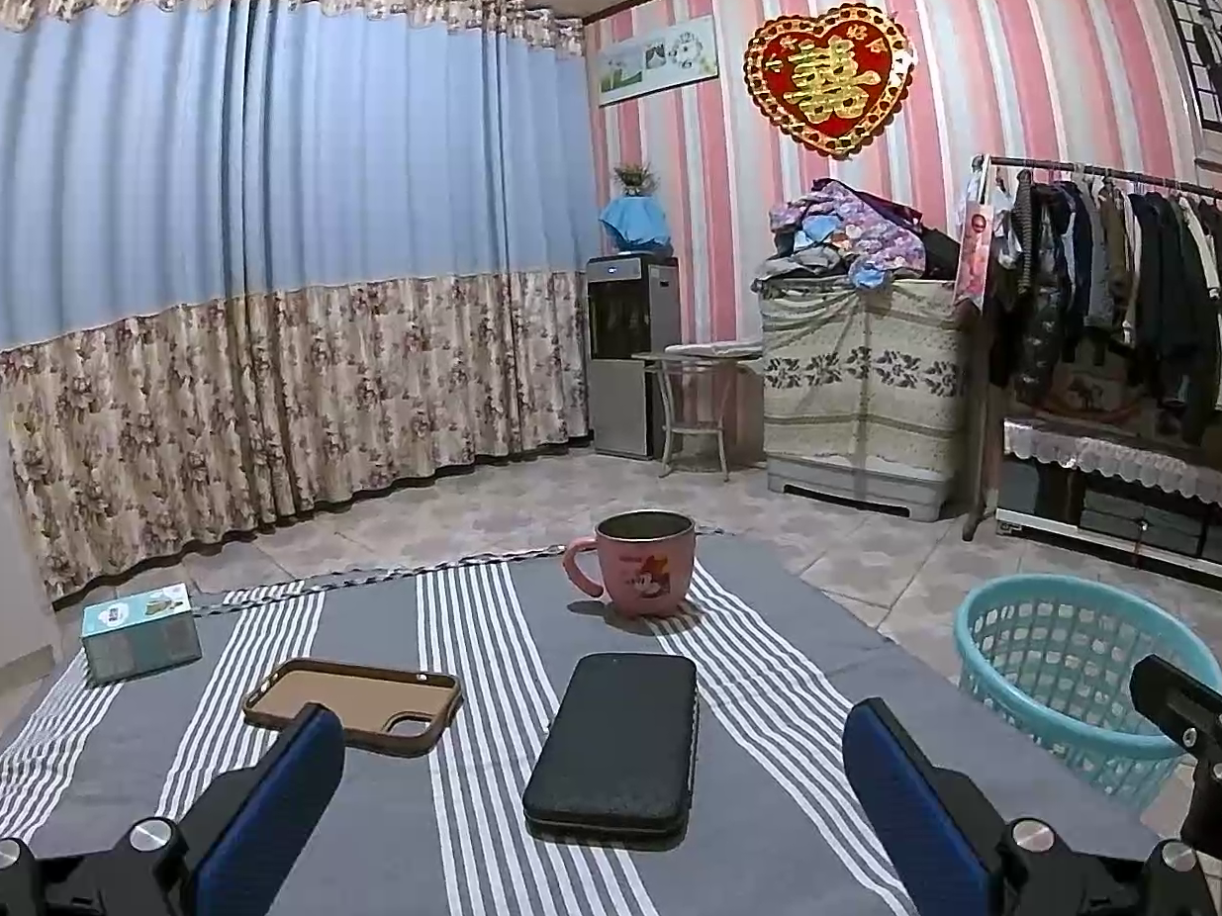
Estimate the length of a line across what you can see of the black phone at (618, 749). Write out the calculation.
True size ≈ 8.4 cm
Edge pixels: (544, 742), (697, 757)
Size in pixels = √((697 − 544)² + (757 − 742)²) = 154 px
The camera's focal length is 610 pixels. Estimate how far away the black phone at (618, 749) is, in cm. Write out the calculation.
Distance from the camera = focal length × true size / size in pixels = 610 × 8.4 / 154 = 33.3 cm
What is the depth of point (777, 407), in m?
2.297
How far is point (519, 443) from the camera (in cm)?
309.1
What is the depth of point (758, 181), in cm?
245.7
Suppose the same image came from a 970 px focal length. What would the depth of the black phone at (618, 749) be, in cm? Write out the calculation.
Distance from the camera = focal length × true size / size in pixels = 970 × 8.4 / 154 = 52.9 cm
